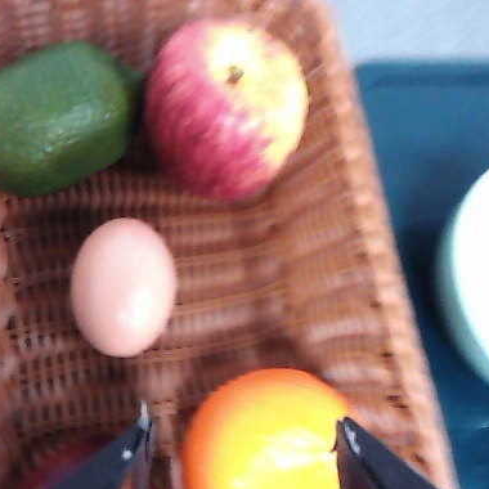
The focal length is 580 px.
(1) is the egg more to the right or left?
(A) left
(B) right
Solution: A
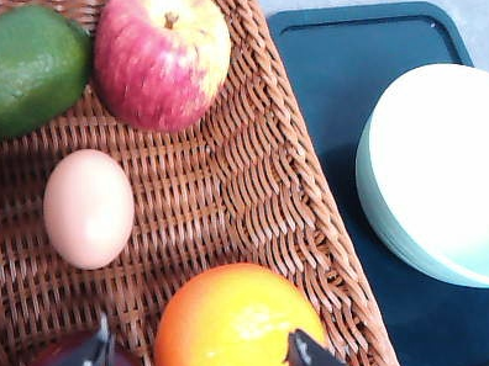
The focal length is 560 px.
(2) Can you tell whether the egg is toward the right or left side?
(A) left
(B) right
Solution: A
